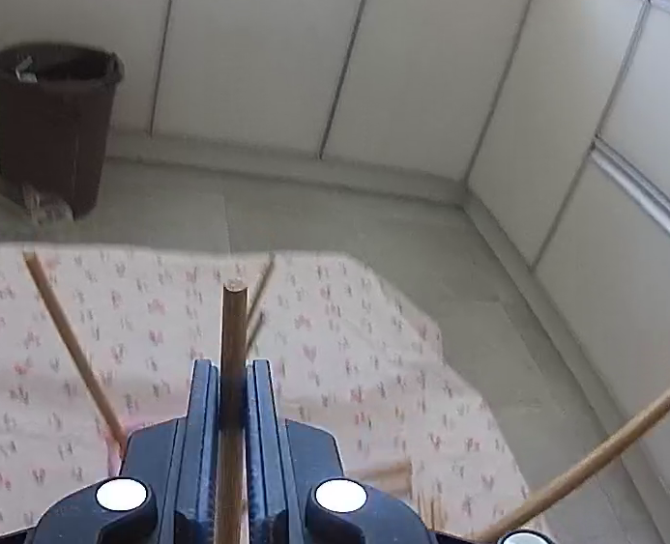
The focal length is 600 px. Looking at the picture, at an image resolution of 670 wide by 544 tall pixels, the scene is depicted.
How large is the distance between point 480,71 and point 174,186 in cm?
77.7

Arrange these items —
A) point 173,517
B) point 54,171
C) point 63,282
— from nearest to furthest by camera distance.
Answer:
point 173,517 < point 63,282 < point 54,171

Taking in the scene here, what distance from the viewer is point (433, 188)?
154.6cm

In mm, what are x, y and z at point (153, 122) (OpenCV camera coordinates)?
(-402, -336, 1262)

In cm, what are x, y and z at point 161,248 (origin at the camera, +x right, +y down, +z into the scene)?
(-32.9, -4.3, 110.5)

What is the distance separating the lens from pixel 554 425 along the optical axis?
3.340 ft

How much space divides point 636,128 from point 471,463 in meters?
0.739

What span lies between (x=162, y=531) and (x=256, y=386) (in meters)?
0.044

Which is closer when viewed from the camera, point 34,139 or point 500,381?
point 34,139

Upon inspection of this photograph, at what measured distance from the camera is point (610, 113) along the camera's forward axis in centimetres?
103.7

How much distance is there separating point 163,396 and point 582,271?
0.886 meters

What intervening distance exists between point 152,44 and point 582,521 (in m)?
1.216

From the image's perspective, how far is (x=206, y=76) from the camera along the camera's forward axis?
48.13 inches

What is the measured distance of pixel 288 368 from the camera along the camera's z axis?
0.562 m

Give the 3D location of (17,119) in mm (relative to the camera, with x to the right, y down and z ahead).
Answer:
(-550, -267, 915)

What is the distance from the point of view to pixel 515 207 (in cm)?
133.2

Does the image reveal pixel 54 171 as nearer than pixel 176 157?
Yes

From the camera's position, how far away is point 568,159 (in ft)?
3.802

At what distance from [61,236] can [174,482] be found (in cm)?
100.3

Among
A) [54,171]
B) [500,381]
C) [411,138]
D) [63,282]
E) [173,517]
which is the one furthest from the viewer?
[411,138]

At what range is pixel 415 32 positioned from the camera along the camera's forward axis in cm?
126.4

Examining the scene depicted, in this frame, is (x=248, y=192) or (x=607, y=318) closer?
(x=607, y=318)

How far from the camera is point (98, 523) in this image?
7.2 centimetres
